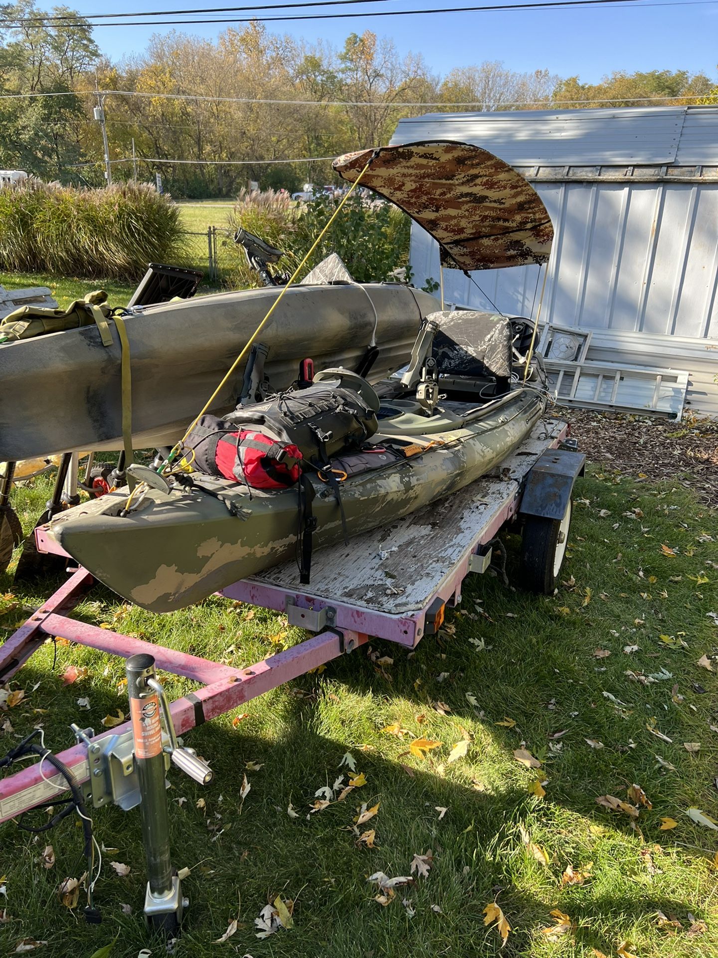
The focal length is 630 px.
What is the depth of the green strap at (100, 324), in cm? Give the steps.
Opposite edges: (91, 303), (110, 345)
Physical span ≈ 24.5 cm
Span in the image = √((110 − 91)² + (345 − 303)²) = 46 px
Depth = focal length × physical span / span in the image = 630 × 24.5 / 46 = 335.5 cm
